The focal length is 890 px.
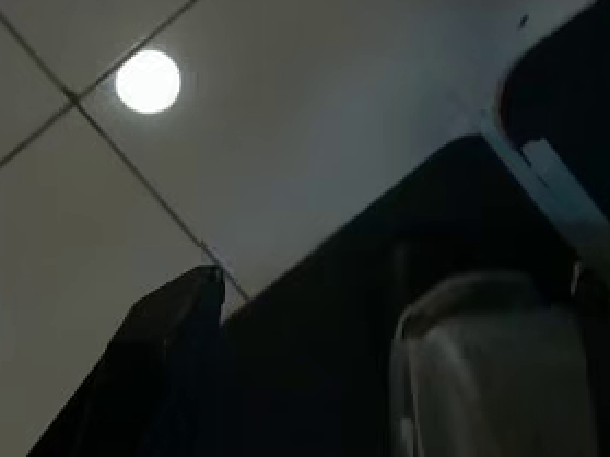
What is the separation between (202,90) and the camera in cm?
63.2

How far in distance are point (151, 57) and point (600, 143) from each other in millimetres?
326

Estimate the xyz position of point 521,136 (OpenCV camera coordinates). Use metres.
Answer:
(0.156, -0.066, 0.633)

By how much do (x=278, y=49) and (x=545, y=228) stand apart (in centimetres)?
22.8

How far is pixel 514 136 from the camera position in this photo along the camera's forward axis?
2.076 feet

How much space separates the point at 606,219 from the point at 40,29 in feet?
1.386

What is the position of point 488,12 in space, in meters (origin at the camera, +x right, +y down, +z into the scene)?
(0.130, -0.153, 0.621)

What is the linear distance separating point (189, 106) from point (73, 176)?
0.315 feet

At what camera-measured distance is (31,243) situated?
64.4cm

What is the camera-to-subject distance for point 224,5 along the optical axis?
0.625 metres

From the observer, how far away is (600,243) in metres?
0.623

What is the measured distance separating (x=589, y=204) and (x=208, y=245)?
0.271 m

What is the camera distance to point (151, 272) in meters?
0.643

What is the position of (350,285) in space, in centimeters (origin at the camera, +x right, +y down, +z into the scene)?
(3.3, 4.0, 63.7)

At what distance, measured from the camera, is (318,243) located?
639mm

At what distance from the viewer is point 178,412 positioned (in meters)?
0.071

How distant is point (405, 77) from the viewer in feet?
2.051

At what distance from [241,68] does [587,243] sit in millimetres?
273
